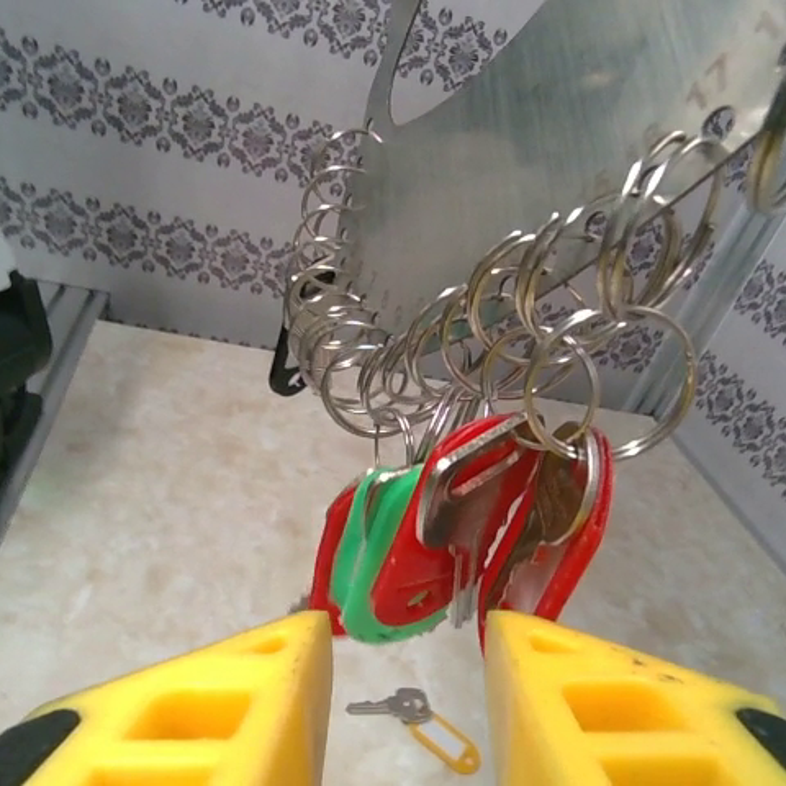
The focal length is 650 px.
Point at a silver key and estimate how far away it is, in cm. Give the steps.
Position in the image: (408, 704)
Opposite edges: (349, 705), (429, 705)
Size in pixels = 429 − 349 = 80 px
True size ≈ 5.2 cm
Depth = focal length × true size / size in pixels = 650 × 5.2 / 80 = 42.2 cm
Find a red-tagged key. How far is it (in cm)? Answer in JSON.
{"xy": [477, 470], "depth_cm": 10.4}
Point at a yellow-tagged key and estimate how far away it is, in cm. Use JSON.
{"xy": [436, 736], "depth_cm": 39.2}
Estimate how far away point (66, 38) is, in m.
0.574
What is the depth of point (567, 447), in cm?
10.2
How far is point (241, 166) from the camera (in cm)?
66.4
